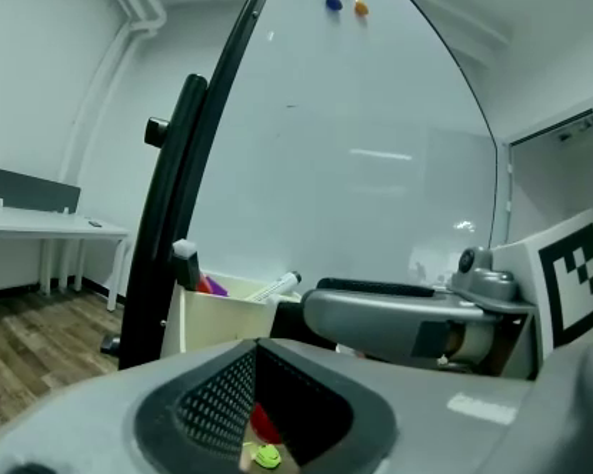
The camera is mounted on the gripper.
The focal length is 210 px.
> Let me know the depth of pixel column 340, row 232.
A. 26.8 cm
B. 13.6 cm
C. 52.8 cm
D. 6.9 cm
A
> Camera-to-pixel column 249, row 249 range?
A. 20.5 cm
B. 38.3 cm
A
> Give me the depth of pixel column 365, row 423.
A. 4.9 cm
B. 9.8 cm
A
